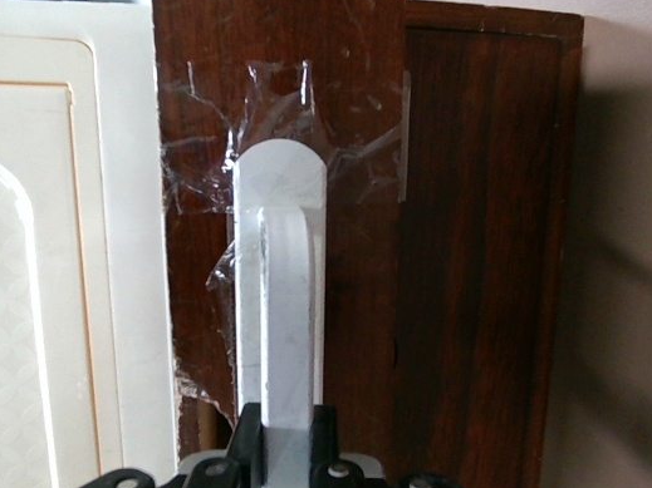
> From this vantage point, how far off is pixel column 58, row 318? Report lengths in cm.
Roughly 23.5 centimetres.
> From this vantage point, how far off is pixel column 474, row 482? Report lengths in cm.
Roughly 28.6 centimetres.
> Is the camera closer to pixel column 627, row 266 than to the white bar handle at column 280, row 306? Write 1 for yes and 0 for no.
0
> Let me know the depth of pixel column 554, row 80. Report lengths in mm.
Roughly 245 millimetres.
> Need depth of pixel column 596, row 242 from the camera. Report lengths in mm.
Roughly 243 millimetres.
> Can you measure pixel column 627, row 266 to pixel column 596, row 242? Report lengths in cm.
Roughly 2.2 centimetres.
